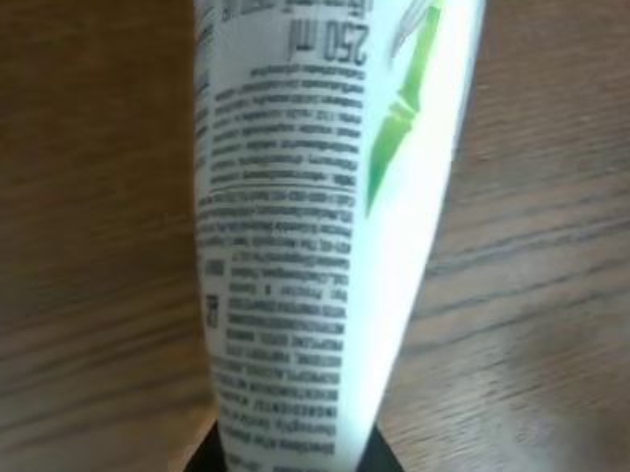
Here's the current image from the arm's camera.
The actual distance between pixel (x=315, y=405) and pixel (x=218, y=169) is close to 3cm.
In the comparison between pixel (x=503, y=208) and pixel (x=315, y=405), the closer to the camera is pixel (x=315, y=405).
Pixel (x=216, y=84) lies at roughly 7cm from the camera.
